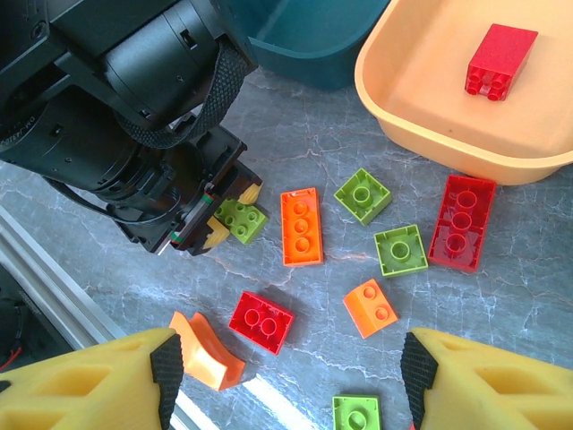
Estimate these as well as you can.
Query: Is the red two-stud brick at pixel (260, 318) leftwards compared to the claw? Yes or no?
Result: yes
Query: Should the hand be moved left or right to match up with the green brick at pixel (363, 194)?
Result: right
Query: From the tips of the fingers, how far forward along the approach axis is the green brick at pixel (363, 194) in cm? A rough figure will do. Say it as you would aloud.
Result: nineteen centimetres
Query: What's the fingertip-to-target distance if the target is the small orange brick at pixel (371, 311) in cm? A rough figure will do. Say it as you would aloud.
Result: sixteen centimetres
